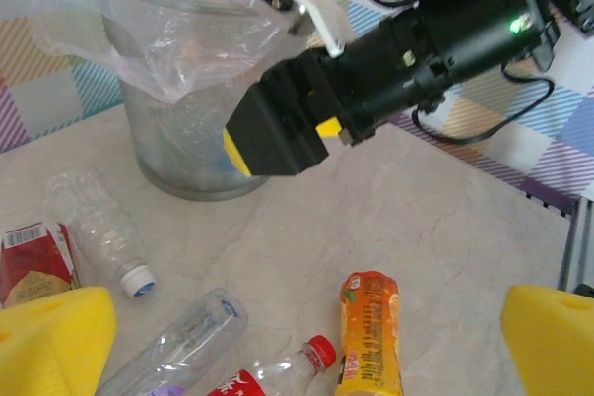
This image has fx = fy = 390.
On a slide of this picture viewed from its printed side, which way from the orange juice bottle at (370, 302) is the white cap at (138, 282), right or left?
left
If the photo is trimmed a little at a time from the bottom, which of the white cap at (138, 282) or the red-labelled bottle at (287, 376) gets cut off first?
the red-labelled bottle
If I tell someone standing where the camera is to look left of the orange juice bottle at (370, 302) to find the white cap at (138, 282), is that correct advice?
yes
